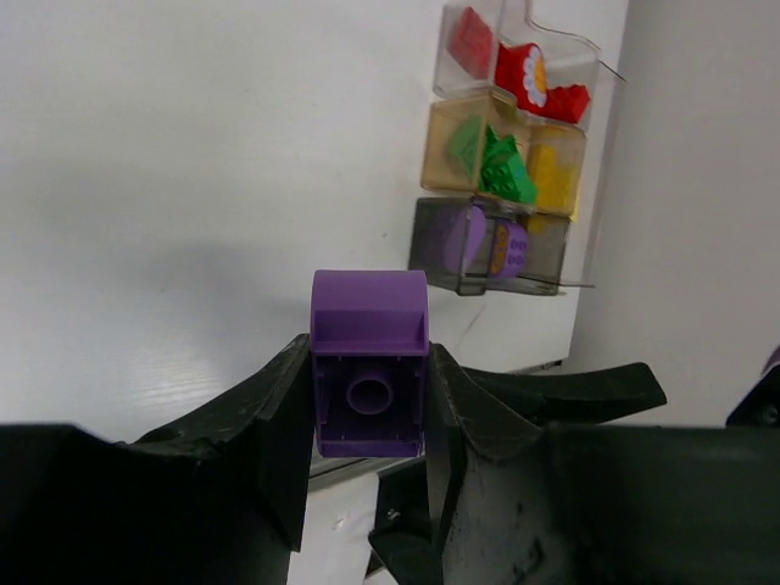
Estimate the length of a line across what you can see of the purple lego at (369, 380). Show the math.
Real size ≈ 5.6 cm
Edge pixels: (369, 272), (369, 456)
Apparent size = 456 − 272 = 184 px
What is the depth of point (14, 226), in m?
0.238
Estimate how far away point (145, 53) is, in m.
0.261
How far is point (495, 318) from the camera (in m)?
0.535
